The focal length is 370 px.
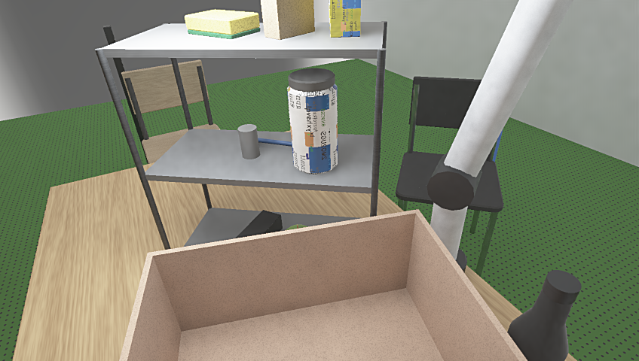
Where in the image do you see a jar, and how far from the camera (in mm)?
[313,119], 543 mm

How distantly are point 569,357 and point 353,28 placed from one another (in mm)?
568

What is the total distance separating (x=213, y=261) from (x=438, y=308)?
33.1cm

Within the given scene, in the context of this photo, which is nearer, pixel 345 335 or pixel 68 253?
pixel 345 335

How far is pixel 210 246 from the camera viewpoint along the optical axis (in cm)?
52.6

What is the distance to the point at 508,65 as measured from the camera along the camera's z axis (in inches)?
18.11

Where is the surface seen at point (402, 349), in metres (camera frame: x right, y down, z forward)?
(0.125, 0.254, 0.563)

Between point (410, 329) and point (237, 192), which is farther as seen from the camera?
point (237, 192)

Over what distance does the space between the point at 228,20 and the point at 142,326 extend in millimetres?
409

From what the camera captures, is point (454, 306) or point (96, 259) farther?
point (96, 259)

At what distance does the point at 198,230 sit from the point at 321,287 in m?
0.334

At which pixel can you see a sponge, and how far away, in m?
(223, 23), 0.524 m

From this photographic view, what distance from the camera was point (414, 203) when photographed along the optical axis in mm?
2325

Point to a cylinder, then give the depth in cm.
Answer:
[249, 141], 63.2 cm

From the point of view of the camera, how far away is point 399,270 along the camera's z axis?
633mm

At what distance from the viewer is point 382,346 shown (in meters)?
0.569

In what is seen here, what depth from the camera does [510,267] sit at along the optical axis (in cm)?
185.1

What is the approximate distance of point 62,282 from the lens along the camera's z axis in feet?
2.333

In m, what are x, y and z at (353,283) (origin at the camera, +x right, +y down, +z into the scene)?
(0.057, 0.172, 0.627)

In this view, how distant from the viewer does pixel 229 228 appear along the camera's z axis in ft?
2.661
